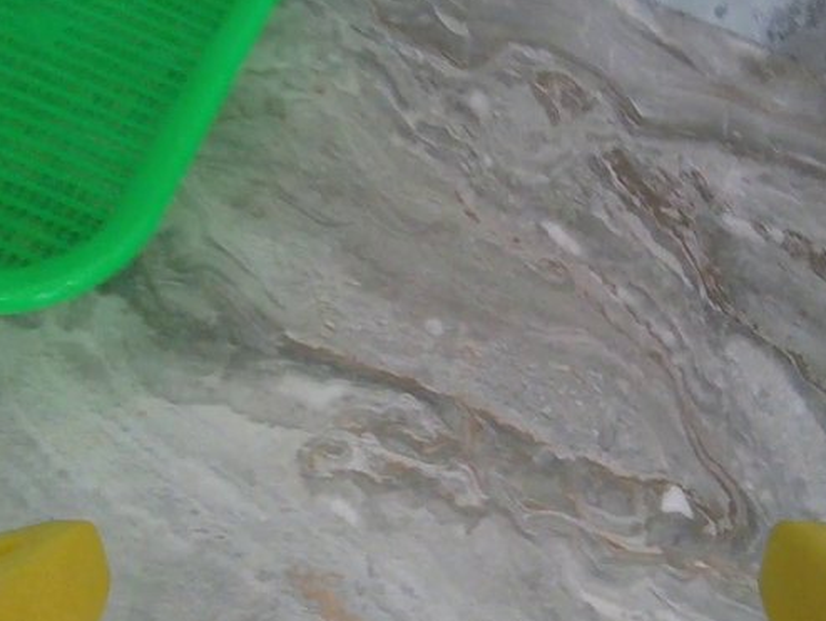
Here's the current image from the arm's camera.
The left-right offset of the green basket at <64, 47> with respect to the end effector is 21.0cm to the left.
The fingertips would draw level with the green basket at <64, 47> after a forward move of 32.9cm.
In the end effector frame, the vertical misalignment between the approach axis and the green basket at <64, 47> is 4.8cm up.
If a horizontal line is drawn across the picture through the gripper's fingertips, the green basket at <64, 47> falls above it.
